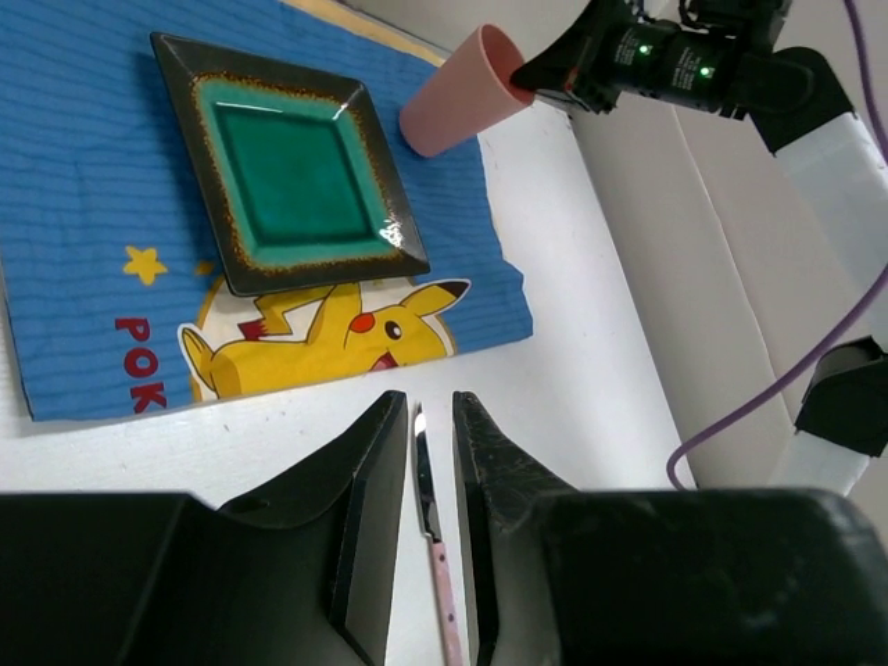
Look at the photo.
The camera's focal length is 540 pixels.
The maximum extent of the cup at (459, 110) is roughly 14.2 centimeters.
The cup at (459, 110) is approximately 7.2 centimeters in width.
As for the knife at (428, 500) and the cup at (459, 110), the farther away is the cup.
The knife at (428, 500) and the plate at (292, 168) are 30.5 centimeters apart.
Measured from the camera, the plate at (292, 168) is 46.1 centimeters away.
